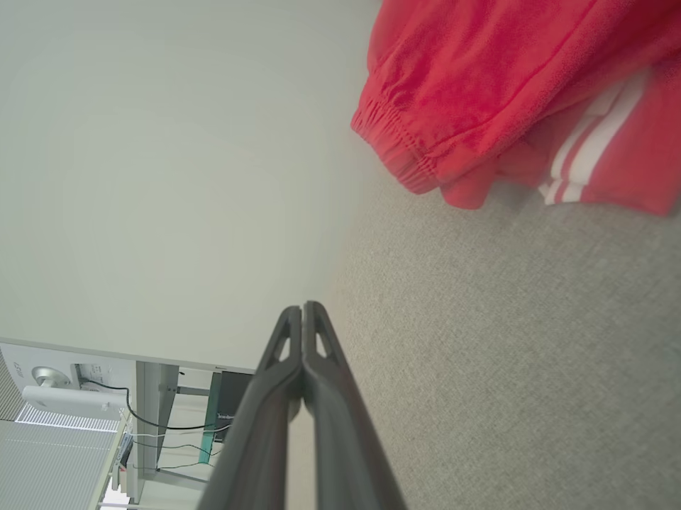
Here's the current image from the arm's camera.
Depth of pixel (489,46) from the viewer?
[A] 15.0cm [B] 22.1cm [C] 32.7cm [D] 48.3cm
A
Would you say pixel (420,274) sits under 14cm away from the camera?
[A] Yes [B] No
B
How far into the scene is pixel (501,88), counting from the camera?
[A] 7.8cm [B] 2.1cm [C] 4.0cm [D] 14.9cm
D
